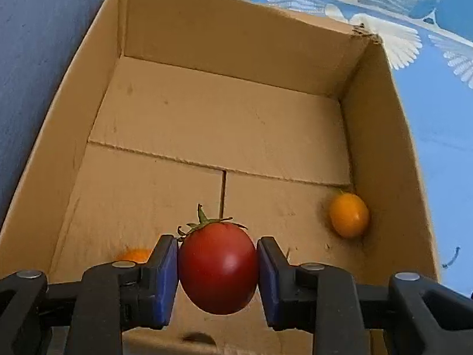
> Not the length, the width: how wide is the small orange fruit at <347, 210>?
approximately 3.7 cm
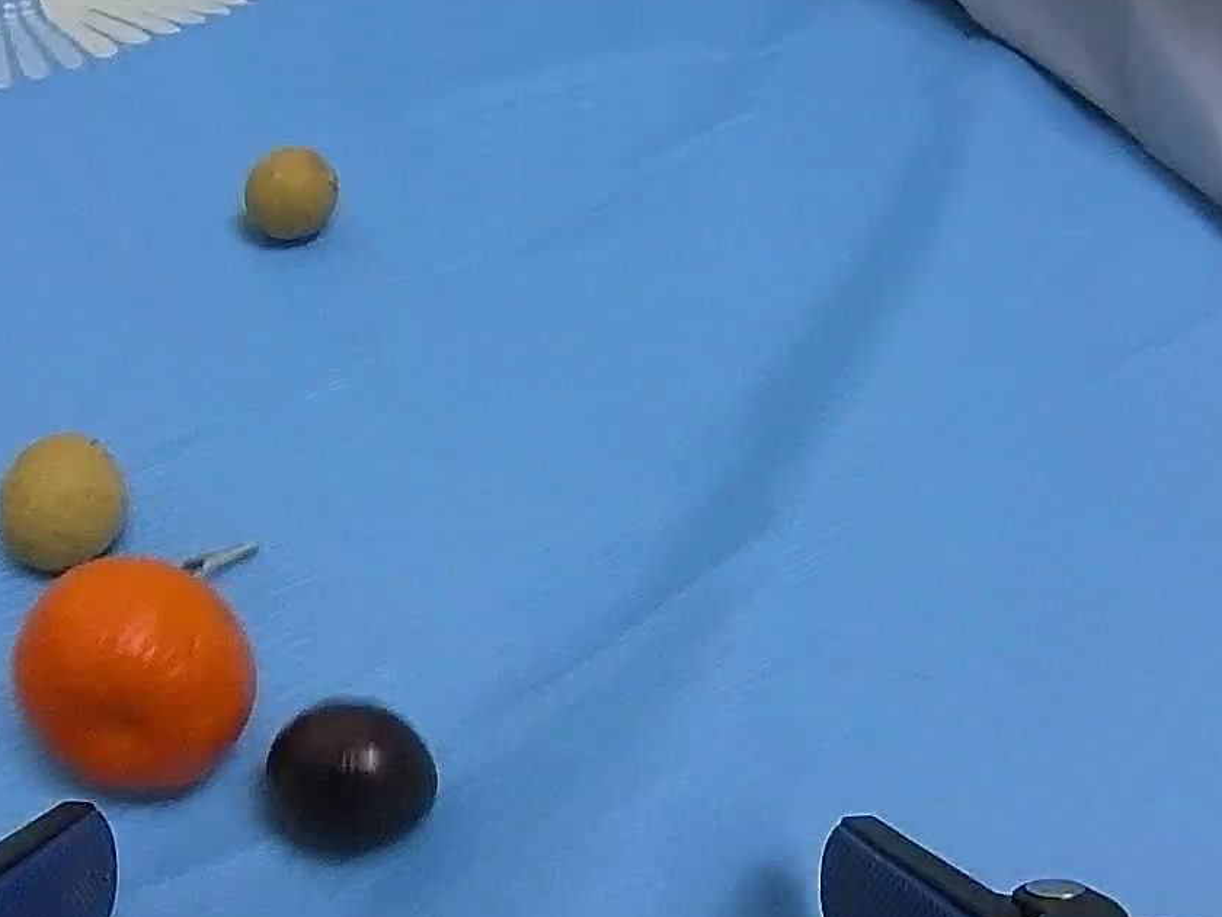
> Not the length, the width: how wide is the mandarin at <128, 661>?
approximately 3.8 cm
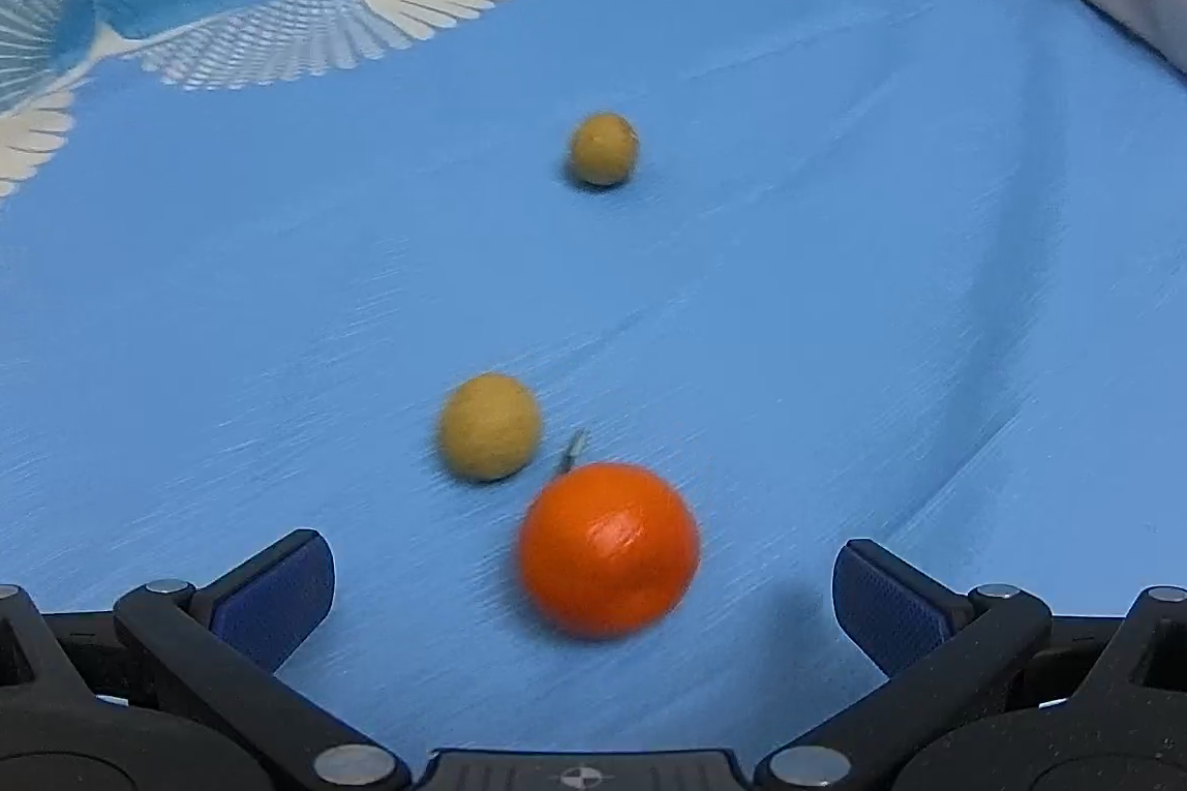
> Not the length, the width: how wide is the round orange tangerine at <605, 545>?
approximately 3.6 cm
